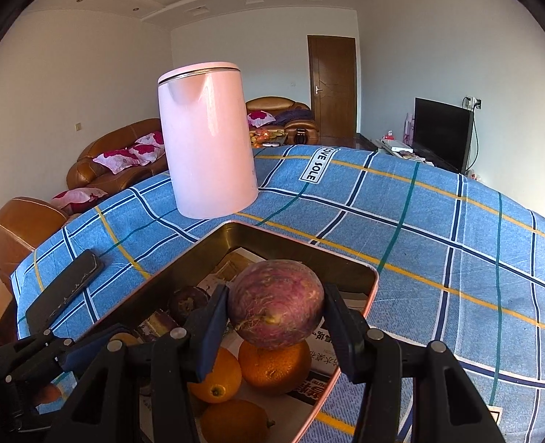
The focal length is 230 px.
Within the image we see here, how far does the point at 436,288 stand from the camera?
171mm

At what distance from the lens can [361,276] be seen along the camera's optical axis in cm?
15.8

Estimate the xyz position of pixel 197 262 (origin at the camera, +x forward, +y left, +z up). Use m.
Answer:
(0.196, 0.069, -0.038)

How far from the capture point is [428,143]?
1.422m

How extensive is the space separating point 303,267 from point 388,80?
3248 mm

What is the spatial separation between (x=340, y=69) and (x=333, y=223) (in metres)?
4.279

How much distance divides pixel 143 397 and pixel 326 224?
0.266m

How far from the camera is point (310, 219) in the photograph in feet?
0.945

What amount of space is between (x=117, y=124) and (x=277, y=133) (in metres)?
2.236

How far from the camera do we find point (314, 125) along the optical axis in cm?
304.5

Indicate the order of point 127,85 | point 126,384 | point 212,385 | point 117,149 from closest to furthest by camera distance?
point 126,384 < point 212,385 < point 117,149 < point 127,85

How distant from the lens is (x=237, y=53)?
10.458 feet

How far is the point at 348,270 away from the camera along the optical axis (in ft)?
0.538

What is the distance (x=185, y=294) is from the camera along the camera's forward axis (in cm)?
16.2

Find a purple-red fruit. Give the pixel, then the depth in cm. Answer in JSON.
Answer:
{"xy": [276, 296], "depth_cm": 9.2}

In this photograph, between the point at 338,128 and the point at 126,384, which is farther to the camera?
the point at 338,128

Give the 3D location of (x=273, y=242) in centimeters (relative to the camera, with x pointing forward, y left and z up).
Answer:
(20.1, -0.1, -1.9)

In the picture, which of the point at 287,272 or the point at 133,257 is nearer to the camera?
the point at 287,272
